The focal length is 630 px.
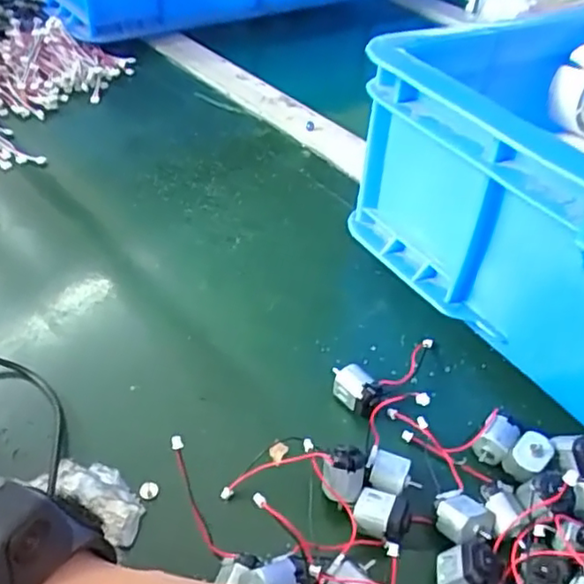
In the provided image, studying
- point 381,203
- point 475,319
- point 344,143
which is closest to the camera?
point 475,319

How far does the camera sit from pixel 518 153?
27.1cm

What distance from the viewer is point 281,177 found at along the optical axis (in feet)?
1.532

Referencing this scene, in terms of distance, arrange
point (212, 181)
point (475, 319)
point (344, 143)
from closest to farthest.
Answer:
point (475, 319)
point (212, 181)
point (344, 143)

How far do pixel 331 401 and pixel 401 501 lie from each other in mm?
71

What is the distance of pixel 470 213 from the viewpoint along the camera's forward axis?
0.321 metres

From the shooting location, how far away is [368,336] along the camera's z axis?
36.3 cm

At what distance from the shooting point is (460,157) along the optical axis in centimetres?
29.9

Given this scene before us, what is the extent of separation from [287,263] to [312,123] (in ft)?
0.487

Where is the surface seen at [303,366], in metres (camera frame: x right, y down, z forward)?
(0.006, 0.042, 0.355)

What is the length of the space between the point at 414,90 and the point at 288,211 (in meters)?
0.159

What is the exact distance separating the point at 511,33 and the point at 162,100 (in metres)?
0.313

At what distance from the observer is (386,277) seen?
1.241 ft

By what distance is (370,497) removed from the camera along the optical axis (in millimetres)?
283

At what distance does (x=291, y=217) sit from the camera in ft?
1.443

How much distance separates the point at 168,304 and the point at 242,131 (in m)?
0.189

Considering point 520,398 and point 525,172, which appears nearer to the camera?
point 525,172

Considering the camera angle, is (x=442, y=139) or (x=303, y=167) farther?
(x=303, y=167)

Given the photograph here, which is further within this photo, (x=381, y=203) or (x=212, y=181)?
(x=212, y=181)

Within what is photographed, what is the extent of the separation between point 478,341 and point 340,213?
0.140 m

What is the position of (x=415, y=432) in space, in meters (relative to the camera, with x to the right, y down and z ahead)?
(0.062, 0.070, 0.317)

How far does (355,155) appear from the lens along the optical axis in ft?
1.690

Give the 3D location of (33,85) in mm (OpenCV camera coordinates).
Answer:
(-219, -176, 536)
